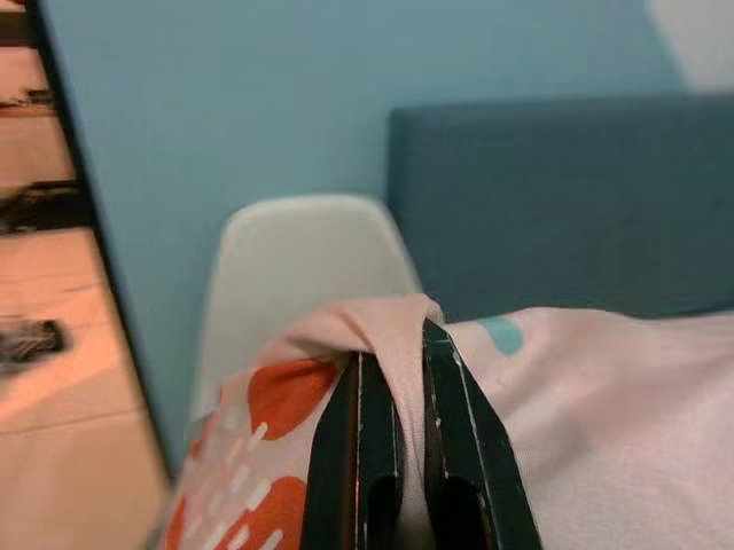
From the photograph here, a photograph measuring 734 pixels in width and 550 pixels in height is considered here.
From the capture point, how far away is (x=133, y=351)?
0.661 meters

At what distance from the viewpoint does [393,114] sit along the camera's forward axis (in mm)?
665

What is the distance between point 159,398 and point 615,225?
813 mm

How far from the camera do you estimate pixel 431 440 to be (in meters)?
0.075

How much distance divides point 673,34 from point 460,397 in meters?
0.987

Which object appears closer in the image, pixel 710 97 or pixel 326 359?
pixel 326 359

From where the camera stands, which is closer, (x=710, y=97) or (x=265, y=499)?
(x=265, y=499)

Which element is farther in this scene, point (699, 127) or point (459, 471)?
point (699, 127)

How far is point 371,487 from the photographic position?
6.8 cm

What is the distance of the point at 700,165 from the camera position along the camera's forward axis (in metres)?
0.860

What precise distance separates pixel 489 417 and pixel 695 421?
6.3 centimetres

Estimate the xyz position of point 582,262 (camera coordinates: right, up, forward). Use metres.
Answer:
(0.382, 0.021, 0.848)

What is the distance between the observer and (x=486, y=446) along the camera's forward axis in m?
0.071

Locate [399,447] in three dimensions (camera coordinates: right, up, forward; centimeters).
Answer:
(0.5, -2.7, 7.4)

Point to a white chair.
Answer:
(304, 258)

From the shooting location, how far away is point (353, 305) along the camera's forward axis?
0.370ft

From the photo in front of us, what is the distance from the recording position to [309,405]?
0.374 feet

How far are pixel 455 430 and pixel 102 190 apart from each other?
1.932 feet
